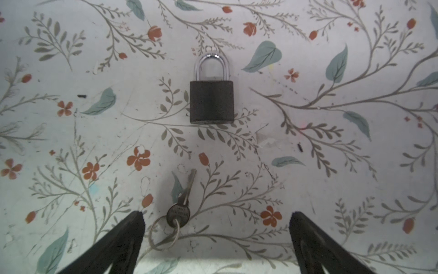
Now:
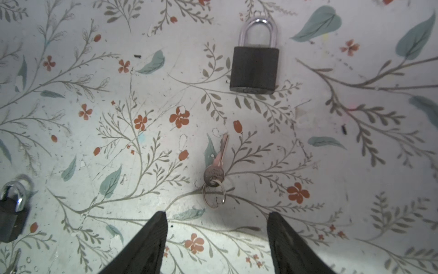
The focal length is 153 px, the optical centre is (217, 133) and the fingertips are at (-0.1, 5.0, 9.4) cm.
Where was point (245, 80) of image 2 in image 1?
[204, 113]
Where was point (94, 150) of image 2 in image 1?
[27, 217]
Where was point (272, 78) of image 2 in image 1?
[230, 109]
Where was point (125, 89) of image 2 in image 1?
[68, 135]
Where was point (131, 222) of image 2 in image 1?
out of view
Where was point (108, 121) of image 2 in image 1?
[46, 176]
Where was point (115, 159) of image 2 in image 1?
[59, 222]
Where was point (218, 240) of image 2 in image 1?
out of view
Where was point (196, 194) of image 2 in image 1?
[166, 243]
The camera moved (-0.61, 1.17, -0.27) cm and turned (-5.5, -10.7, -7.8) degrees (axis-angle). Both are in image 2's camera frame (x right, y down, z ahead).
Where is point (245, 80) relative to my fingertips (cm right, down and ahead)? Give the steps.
Same point in image 1: (204, 113)
Lens distortion: small, but non-square pixels can throw off triangulation
Depth by eye ≈ 10.6 cm
Right of the camera ≈ 1.9 cm
Down from the camera ≈ -3.5 cm
Offset = (right, down, depth) − fingertips = (1.9, -3.5, 10.6) − (-0.1, 5.0, 9.4) = (2.0, -8.5, 1.2) cm
Would closing now pinch that exact spot? no
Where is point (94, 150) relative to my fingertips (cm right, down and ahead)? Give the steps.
Same point in image 1: (27, 217)
Lens distortion: small, but non-square pixels can throw off triangulation
Depth by eye ≈ 14.0 cm
Right of the camera = (x − centre x) × depth / focal length = (94 − 217) × 14.0 / 153 = -11.3 cm
Down from the camera = (y − centre y) × depth / focal length = (150 − 133) × 14.0 / 153 = 1.6 cm
Offset = (right, down, depth) − fingertips = (-11.3, 1.6, 14.0) − (-0.1, 5.0, 9.4) = (-11.2, -3.4, 4.6) cm
Would closing now pinch that exact spot? no
